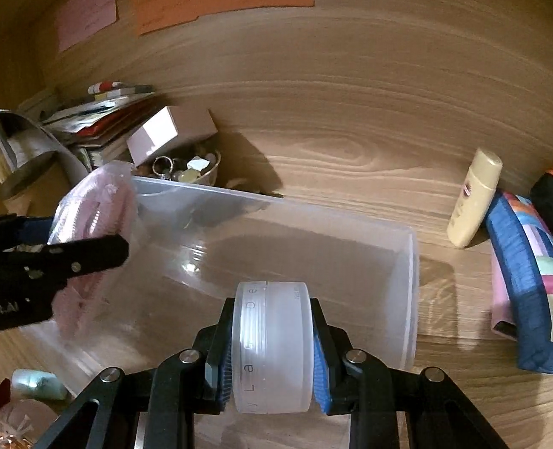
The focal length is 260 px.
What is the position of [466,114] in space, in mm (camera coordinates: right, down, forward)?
(182, -109, 188)

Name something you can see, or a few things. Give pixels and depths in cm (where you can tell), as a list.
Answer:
- cream bottle (474,197): 18.9 cm
- rope bag (95,211)
- round frosted white jar (271,342): 8.6 cm
- bin (358,231): 15.8 cm

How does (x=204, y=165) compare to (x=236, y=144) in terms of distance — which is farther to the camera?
(x=236, y=144)

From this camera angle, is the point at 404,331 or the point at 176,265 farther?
the point at 176,265

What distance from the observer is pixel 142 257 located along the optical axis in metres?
0.23

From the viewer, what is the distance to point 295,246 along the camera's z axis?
188 millimetres

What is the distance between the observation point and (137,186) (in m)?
0.22

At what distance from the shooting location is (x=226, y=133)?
0.28m

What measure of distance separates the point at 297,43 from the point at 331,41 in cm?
3.1

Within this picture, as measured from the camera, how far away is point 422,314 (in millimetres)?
175

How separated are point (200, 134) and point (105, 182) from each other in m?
0.15

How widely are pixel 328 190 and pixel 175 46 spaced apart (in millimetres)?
242

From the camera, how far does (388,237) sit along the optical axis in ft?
0.49

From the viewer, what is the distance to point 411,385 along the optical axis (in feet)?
0.20

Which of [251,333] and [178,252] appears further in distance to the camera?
[178,252]

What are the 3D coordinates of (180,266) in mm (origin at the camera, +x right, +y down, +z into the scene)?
(-87, 37, 224)

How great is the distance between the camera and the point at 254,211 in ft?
0.59

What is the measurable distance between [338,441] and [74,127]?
0.33 meters
